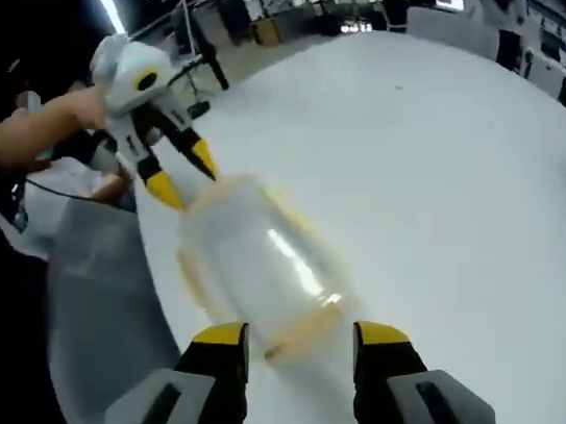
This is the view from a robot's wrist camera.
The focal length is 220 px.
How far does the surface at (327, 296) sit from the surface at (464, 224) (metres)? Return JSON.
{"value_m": 0.180}
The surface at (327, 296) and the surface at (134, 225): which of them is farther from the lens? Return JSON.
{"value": "surface at (134, 225)"}
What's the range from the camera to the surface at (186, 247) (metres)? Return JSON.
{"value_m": 0.309}
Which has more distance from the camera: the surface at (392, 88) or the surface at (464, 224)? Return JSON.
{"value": "surface at (392, 88)"}
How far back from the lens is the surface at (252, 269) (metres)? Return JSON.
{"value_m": 0.253}
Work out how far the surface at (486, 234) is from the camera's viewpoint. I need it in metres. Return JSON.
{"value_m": 0.174}
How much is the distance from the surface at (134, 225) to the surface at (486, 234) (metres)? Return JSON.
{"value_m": 0.601}
